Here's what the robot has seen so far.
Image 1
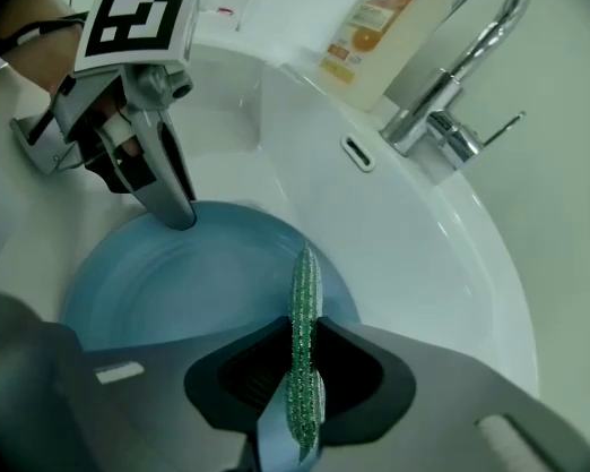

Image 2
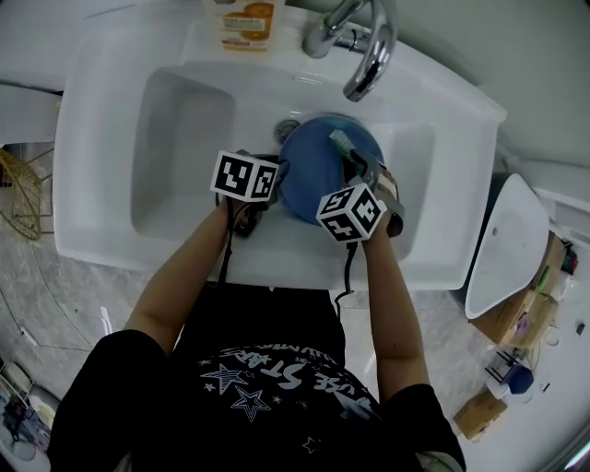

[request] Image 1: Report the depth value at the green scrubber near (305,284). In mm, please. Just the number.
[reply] 111
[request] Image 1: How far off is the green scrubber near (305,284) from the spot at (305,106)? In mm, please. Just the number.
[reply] 224
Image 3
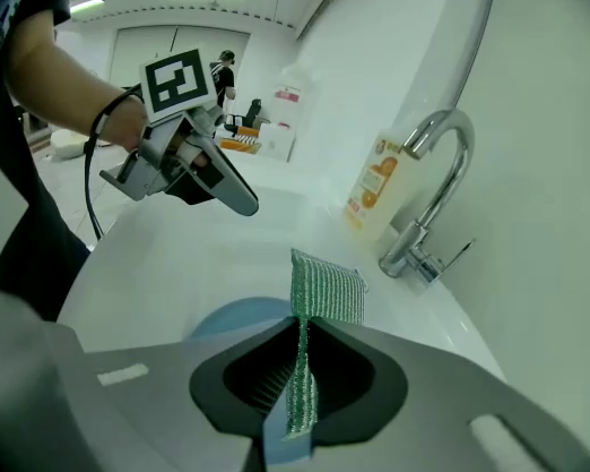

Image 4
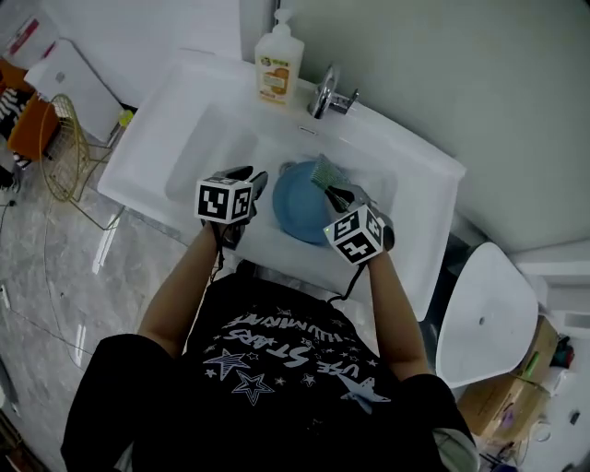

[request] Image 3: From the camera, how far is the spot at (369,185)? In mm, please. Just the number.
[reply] 299
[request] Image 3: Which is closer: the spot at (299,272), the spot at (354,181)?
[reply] spot at (299,272)
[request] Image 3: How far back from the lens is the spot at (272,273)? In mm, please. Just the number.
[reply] 380
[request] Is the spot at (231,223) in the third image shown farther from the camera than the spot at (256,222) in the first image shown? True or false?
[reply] True
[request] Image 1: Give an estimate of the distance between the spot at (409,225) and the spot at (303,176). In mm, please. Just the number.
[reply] 139
